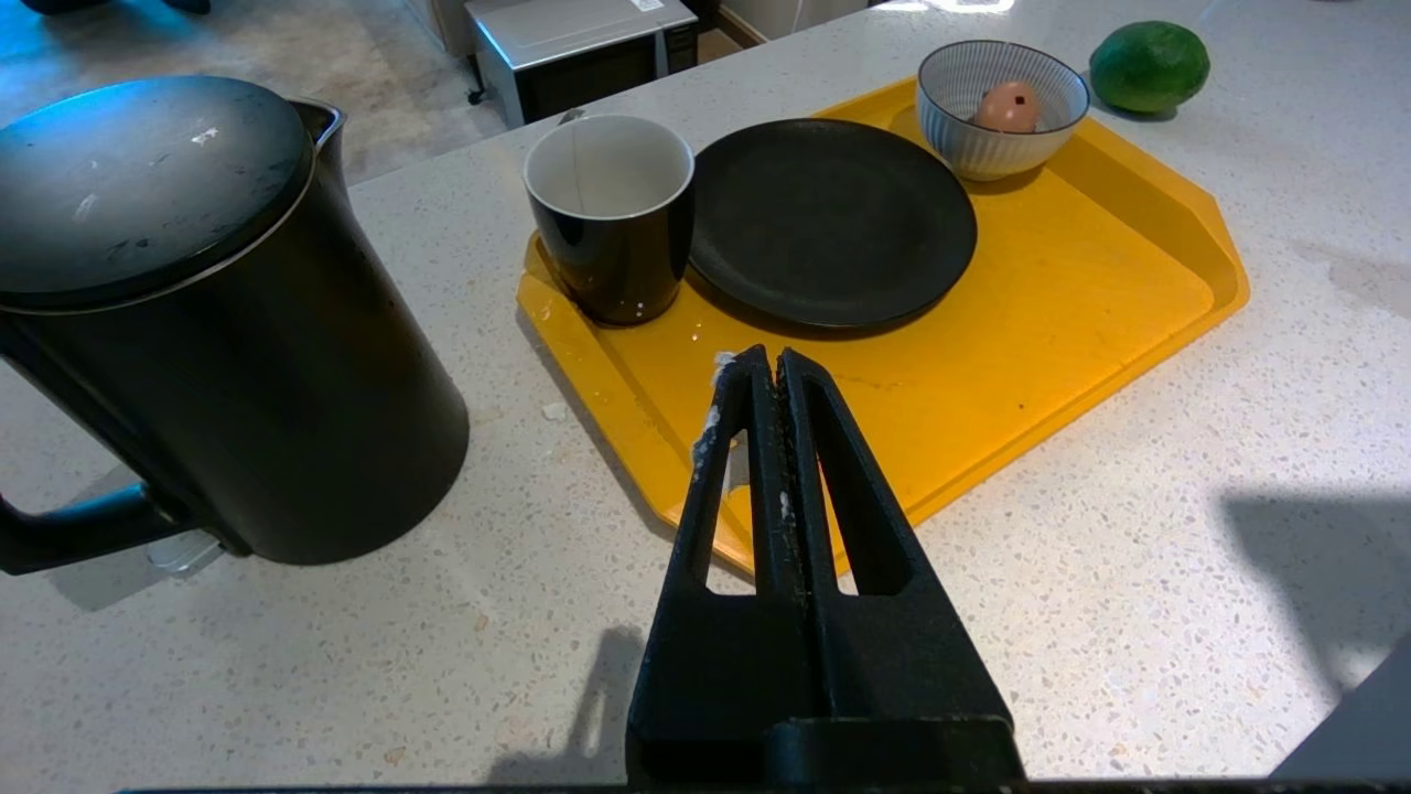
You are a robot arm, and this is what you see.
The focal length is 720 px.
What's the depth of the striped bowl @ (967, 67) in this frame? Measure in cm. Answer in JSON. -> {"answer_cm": 53}
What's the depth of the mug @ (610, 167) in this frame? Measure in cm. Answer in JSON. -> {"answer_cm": 42}
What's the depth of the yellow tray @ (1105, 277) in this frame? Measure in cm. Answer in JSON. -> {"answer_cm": 47}
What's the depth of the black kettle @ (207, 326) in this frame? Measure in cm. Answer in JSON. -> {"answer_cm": 23}
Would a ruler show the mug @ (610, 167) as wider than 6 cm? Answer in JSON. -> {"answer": true}
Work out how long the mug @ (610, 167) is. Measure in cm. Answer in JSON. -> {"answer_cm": 12}
